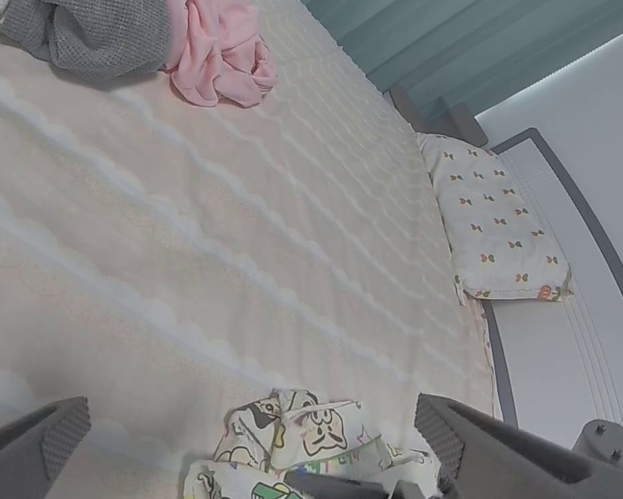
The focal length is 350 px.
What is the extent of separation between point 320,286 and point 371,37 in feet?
4.555

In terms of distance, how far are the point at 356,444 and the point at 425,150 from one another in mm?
1123

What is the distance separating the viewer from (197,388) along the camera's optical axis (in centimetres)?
21.3

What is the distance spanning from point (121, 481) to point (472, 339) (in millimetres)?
862

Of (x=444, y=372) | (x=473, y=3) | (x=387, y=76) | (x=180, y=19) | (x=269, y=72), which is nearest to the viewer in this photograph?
(x=180, y=19)

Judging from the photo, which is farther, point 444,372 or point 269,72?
point 444,372

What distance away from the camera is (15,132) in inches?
6.36

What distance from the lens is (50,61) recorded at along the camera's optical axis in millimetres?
194

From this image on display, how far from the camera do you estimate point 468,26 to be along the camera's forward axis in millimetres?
1302

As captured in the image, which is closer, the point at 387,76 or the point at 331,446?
the point at 331,446

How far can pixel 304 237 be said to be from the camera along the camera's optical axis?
38.3 centimetres

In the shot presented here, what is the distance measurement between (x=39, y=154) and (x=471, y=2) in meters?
1.654

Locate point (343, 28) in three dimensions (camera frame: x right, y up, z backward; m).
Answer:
(0.161, 0.924, -1.328)

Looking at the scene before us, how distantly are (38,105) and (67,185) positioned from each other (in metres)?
0.066

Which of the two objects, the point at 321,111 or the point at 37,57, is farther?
the point at 321,111

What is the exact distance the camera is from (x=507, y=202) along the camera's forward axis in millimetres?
1136

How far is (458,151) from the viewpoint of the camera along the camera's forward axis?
120.9cm

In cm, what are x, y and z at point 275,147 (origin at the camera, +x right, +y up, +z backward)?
(-4.2, 12.3, -41.3)

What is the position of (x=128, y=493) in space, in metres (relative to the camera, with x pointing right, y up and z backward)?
(-0.092, -0.134, -0.150)

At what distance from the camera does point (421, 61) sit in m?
1.451

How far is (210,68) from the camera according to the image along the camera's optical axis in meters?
0.308

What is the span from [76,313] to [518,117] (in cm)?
179.7

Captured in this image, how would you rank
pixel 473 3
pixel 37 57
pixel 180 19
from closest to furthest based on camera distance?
pixel 37 57, pixel 180 19, pixel 473 3
